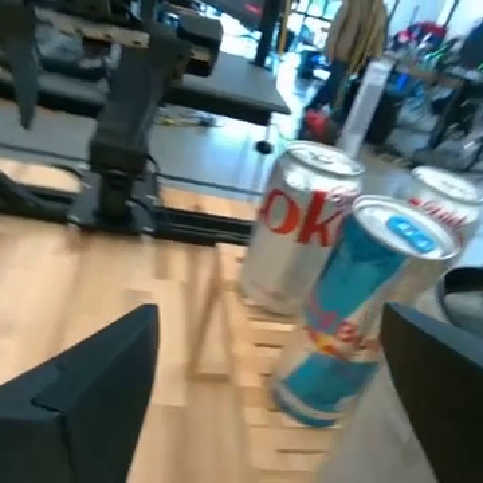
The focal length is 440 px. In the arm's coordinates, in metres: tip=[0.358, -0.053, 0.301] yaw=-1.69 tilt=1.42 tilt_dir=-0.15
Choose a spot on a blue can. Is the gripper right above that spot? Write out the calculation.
Blue can: pixel (358, 302)
Going straight down, the gripper lands: below the picture
Gap right in the picture ≈ 0.062 m
Gap up in the picture ≈ 0.082 m
Picture right, in the arm's axes = (cos(yaw), sin(yaw)) = (cos(-1.69), sin(-1.69)) = (-0.119, -0.993)
Picture up, in the arm's axes = (-sin(yaw), cos(yaw)) = (0.993, -0.119)
Move = gap right × picture right + gap up × picture up = 0.062 × (-0.119, -0.993) + 0.082 × (0.993, -0.119) = (0.074, -0.071) m
Goal = tip + move = (0.358, -0.053) + (0.074, -0.071) = (0.432, -0.124) m
Distance to move = √(0.074² + (-0.071)²) = 0.103 m
Lined up (within 0.02 m)? 0.103 ≥ 0.02, so no
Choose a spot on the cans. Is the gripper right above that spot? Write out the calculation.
Cans: pixel (336, 352)
Going straight down, the gripper lands: below the picture
Gap right in the picture ≈ 0.063 m
Gap up in the picture ≈ 0.084 m
Picture right, in the arm's axes = (cos(yaw), sin(yaw)) = (cos(-1.69), sin(-1.69)) = (-0.119, -0.993)
Picture up, in the arm's axes = (-sin(yaw), cos(yaw)) = (0.993, -0.119)
Move = gap right × picture right + gap up × picture up = 0.063 × (-0.119, -0.993) + 0.084 × (0.993, -0.119) = (0.076, -0.073) m
Goal = tip + move = (0.358, -0.053) + (0.076, -0.073) = (0.434, -0.126) m
Distance to move = √(0.076² + (-0.073)²) = 0.105 m
Lined up (within 0.02 m)? 0.105 ≥ 0.02, so no
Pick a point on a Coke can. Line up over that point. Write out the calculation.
Coke can: pixel (294, 228)
Going straight down, the gripper lands: below the picture
Gap right in the picture ≈ 0.045 m
Gap up in the picture ≈ 0.178 m
Picture right, in the arm's axes = (cos(yaw), sin(yaw)) = (cos(-1.69), sin(-1.69)) = (-0.119, -0.993)
Picture up, in the arm's axes = (-sin(yaw), cos(yaw)) = (0.993, -0.119)
Move = gap right × picture right + gap up × picture up = 0.045 × (-0.119, -0.993) + 0.178 × (0.993, -0.119) = (0.171, -0.066) m
Goal = tip + move = (0.358, -0.053) + (0.171, -0.066) = (0.529, -0.119) m
Distance to move = √(0.171² + (-0.066)²) = 0.183 m
Lined up before the move (within 0.02 m)? 0.183 ≥ 0.02, so no
